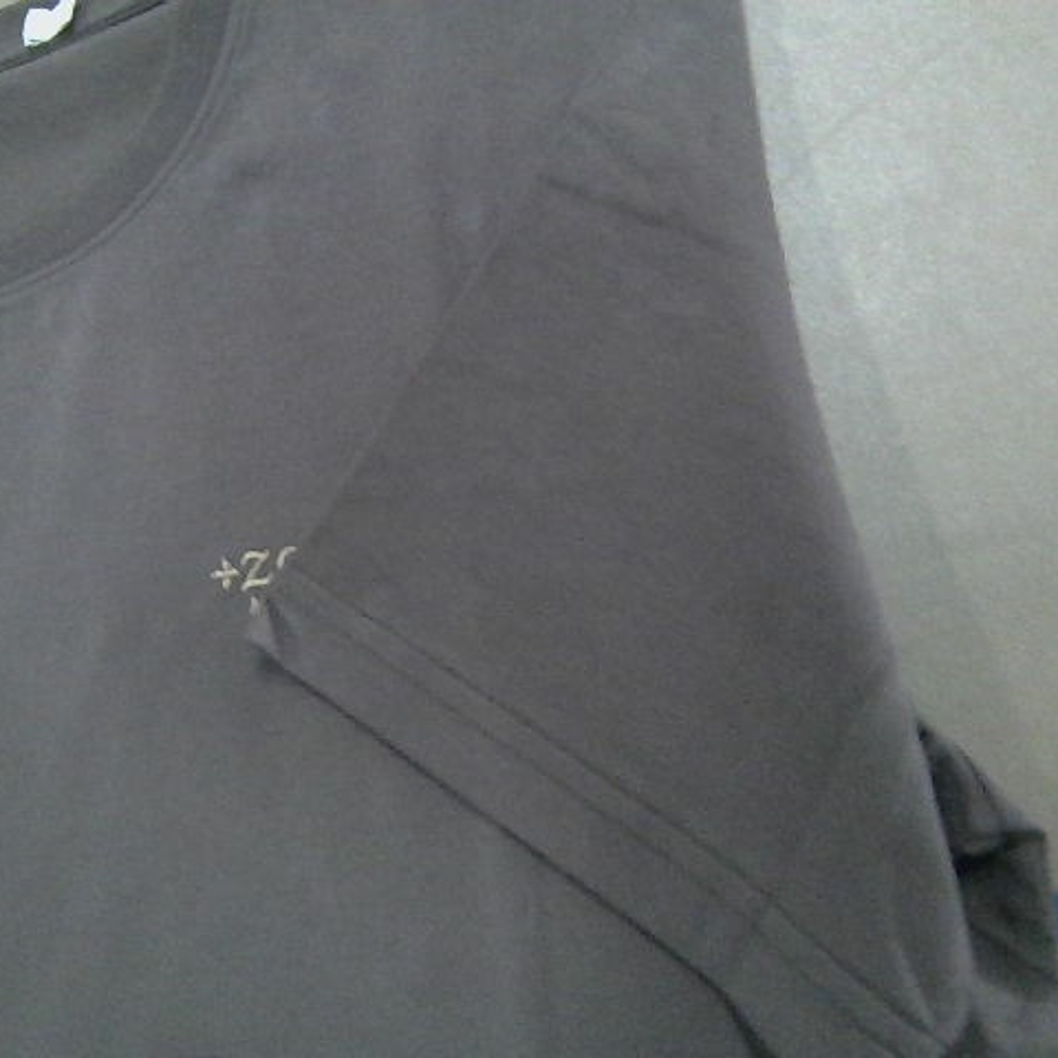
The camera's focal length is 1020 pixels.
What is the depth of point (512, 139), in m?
0.289
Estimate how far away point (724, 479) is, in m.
0.251
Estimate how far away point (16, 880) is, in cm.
28.8
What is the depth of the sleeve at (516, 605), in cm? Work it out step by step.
True span ≈ 14.8 cm
Edge pixels: (285, 665), (849, 520)
Apparent span = √((849 − 285)² + (665 − 520)²) = 582 px
Distance = focal length × true span / apparent span = 1020 × 14.8 / 582 = 25.9 cm
